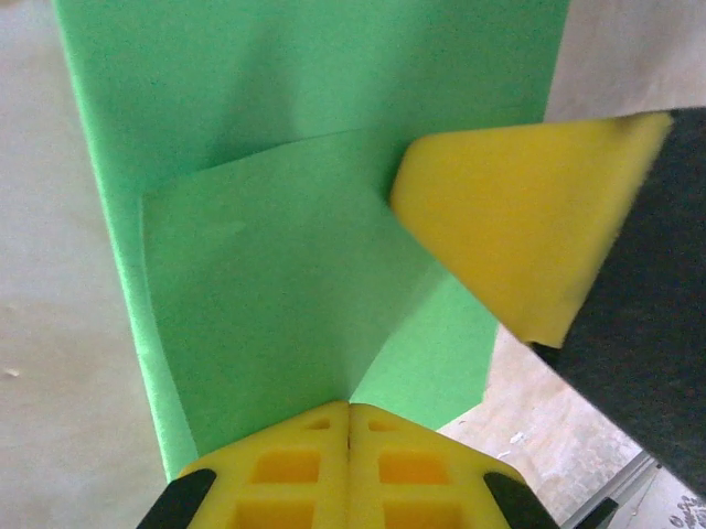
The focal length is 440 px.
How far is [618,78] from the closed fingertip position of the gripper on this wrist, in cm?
11.7

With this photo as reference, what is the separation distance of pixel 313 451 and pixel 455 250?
0.040m

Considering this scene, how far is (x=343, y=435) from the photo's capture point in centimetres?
7.5

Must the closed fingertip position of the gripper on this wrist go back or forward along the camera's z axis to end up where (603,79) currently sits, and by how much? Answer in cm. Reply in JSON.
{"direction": "forward", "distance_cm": 2.1}

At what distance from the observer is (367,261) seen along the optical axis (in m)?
0.083

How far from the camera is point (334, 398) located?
91 mm

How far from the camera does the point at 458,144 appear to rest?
70 millimetres

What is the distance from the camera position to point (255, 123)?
0.201 ft

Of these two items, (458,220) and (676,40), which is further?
(676,40)

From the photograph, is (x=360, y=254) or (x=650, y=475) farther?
(x=650, y=475)

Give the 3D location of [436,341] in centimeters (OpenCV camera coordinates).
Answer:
(2.2, 1.7, 10.4)

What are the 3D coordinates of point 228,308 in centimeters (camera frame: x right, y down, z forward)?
(-1.9, 0.6, 6.9)

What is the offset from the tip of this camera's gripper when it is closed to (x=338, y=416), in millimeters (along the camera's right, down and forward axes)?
(-2, -6, -11)

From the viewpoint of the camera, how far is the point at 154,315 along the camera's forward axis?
0.063 metres

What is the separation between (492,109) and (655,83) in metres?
0.081

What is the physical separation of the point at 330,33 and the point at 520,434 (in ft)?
0.593

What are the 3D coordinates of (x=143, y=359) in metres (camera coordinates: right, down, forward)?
(-0.031, 0.014, 0.066)

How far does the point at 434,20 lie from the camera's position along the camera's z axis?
0.240 feet

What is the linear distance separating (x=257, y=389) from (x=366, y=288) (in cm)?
2.8

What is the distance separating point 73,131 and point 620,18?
0.411ft

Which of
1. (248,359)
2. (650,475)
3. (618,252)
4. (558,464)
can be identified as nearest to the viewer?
(618,252)

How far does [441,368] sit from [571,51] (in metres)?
0.082

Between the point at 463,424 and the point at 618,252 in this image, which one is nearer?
the point at 618,252

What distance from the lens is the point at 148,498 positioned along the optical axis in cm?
7.8

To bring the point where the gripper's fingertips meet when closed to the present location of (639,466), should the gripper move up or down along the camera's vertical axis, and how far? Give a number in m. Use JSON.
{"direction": "down", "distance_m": 0.177}

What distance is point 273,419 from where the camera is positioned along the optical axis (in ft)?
0.273

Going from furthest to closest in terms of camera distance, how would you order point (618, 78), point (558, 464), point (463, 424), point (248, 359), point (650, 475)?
point (650, 475) → point (558, 464) → point (463, 424) → point (618, 78) → point (248, 359)
